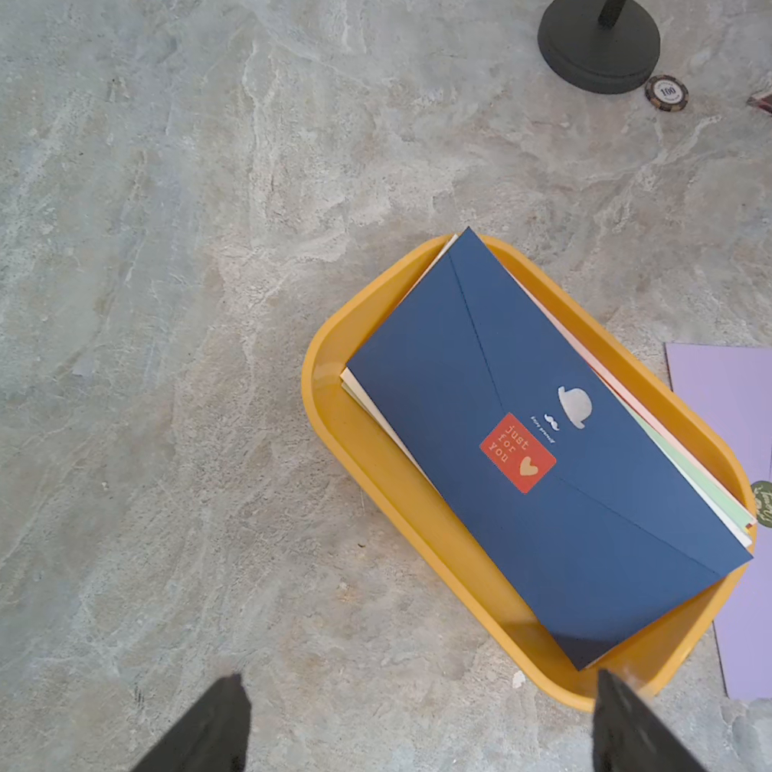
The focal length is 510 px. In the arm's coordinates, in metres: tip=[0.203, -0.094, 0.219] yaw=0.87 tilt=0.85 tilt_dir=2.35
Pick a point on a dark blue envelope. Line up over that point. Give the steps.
Dark blue envelope: at (583, 511)
Going straight down, the gripper lands at: (385, 639)
Error right in the picture ≈ 0.104 m
Error up in the picture ≈ 0.061 m
Picture right, in the arm's axes = (cos(yaw), sin(yaw)) = (cos(0.87), sin(0.87)) = (0.645, 0.764)
Picture up, in the arm's axes = (-sin(yaw), cos(yaw)) = (-0.764, 0.645)
Move = error right × picture right + error up × picture up = 0.104 × (0.645, 0.764) + 0.061 × (-0.764, 0.645) = (0.020, 0.119) m
New position = tip + move = (0.203, -0.094) + (0.020, 0.119) = (0.223, 0.025) m
Length of the move = √(0.020² + 0.119²) = 0.121 m
Already lined up (within 0.02 m)? 0.121 ≥ 0.02, so no
